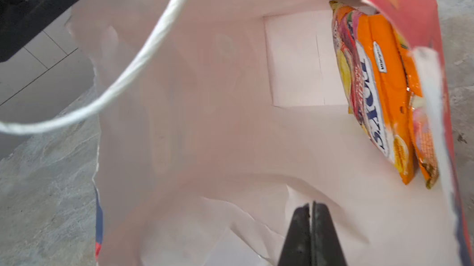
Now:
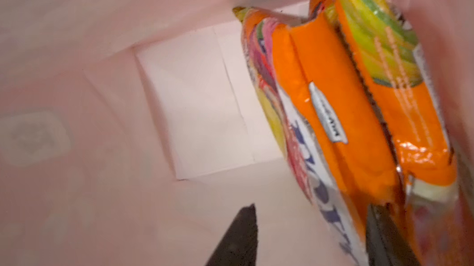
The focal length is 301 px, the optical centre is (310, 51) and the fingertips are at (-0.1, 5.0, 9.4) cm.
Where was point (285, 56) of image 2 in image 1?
[364, 27]
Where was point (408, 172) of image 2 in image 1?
[411, 91]
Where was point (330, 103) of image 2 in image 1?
[382, 52]
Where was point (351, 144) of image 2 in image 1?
[388, 73]
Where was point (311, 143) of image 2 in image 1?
[369, 71]
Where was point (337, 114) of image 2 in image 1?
[384, 57]
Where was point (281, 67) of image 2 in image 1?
[361, 32]
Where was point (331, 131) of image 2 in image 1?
[380, 66]
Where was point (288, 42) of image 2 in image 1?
[367, 21]
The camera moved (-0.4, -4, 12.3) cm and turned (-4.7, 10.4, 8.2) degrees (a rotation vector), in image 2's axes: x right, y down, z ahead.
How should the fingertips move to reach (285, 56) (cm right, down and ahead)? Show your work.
Same point in image 1: (364, 27)
Lens distortion: small, but non-square pixels can throw off triangulation
Estimated depth ≈ 11.1 cm
Right of the camera = (x − centre x) × depth / focal length = (285 − 310) × 11.1 / 301 = -0.9 cm
Down from the camera = (y − centre y) × depth / focal length = (56 − 51) × 11.1 / 301 = 0.2 cm
From the fingertips = (right, down, depth) − fingertips = (-0.9, 0.2, 11.1) − (-0.1, 5.0, 9.4) = (-0.8, -4.8, 1.7) cm
Between the fingers? no
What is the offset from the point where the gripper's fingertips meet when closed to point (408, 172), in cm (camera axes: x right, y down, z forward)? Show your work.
Same point in image 1: (411, 91)
Lens distortion: small
With the camera's turn undone = (411, 91) rotated by (4.7, -10.4, -8.2) degrees = (356, 55)
Disparity in y = 55 − 172 = -117 px
Pixels from centre = 55 − 51 = 4 px
Depth = (focal length × move down − pixels from centre × move ahead) / disparity = (301 × (-4) − 4 × 12.3) / (-117) = (-1204 − 49.2) / (-117) = -1253.2 / (-117) = 10.7 cm
Right of the camera ≈ 3.5 cm
Down from the camera ≈ 4.0 cm
From the fingertips = (right, down, depth) − fingertips = (3.5, 4.0, 10.7) − (-0.1, 5.0, 9.4) = (3.6, -1.0, 1.3) cm
Between the fingers? no
